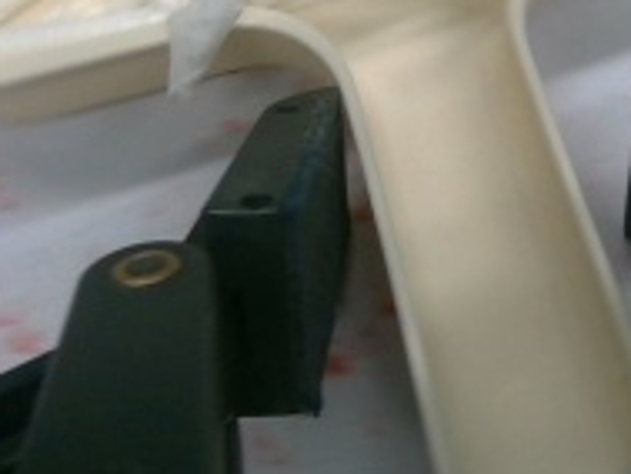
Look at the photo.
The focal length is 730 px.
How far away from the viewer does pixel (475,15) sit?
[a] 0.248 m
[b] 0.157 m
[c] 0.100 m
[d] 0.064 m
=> c
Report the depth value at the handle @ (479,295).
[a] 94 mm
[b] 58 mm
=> a
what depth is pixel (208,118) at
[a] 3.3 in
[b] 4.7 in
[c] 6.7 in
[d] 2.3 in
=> b
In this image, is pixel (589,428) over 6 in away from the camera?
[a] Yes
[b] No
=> b
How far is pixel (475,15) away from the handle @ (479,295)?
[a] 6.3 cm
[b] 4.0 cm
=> b
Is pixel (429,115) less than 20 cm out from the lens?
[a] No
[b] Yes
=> b
